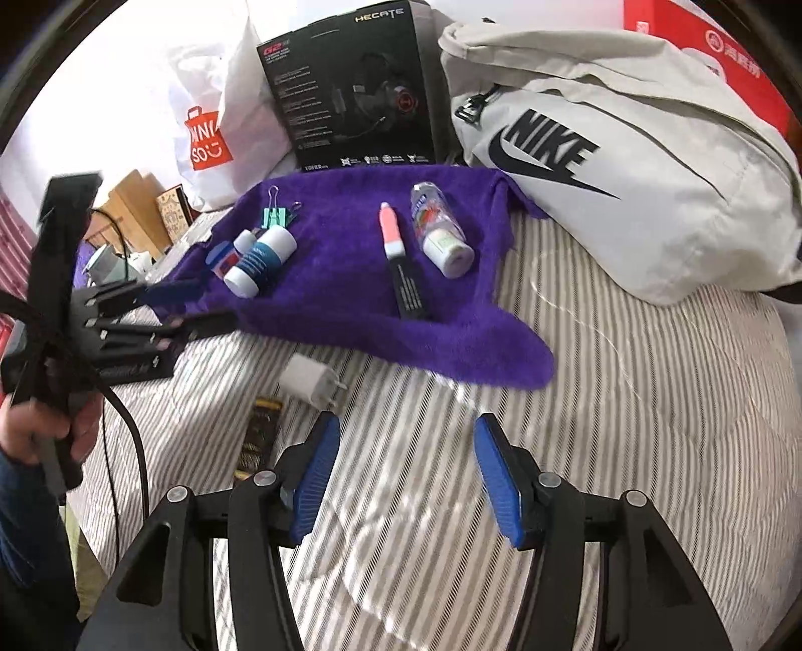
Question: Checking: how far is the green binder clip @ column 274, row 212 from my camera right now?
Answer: Close to 32.1 centimetres.

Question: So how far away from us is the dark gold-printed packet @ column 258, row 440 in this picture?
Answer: It's 18.5 centimetres away.

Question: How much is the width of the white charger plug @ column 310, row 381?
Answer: The white charger plug @ column 310, row 381: about 2.6 centimetres.

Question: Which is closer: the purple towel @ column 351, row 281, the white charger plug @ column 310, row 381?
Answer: Closer: the white charger plug

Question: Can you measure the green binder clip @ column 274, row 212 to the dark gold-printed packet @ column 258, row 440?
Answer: 26.6 centimetres or so.

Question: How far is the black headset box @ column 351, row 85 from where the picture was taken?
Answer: About 27.0 centimetres.

